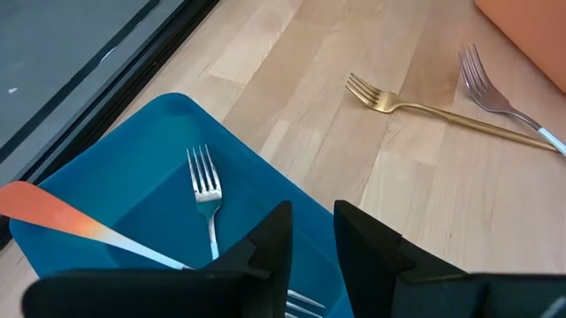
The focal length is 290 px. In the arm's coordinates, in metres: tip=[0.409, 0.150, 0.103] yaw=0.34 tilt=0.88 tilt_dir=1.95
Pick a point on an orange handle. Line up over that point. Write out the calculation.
Orange handle: at (75, 223)
Where the gripper would land: (309, 266)
Offset right in the image ~ -0.140 m
Offset up in the image ~ 0.016 m
Image right, in the arm's axes = (cos(yaw), sin(yaw)) = (cos(0.34), sin(0.34)) = (0.943, 0.333)
Image up, in the arm's axes = (-sin(yaw), cos(yaw)) = (-0.333, 0.943)
Move = offset right * image right + offset up * image up = -0.140 * (0.943, 0.333) + 0.016 * (-0.333, 0.943) = (-0.137, -0.032) m
New position = tip + move = (0.409, 0.150) + (-0.137, -0.032) = (0.272, 0.118) m
Distance to move = sqrt((-0.137)**2 + (-0.032)**2) = 0.141 m
Lined up before the move (within 0.02 m)? 0.141 >= 0.02, so no
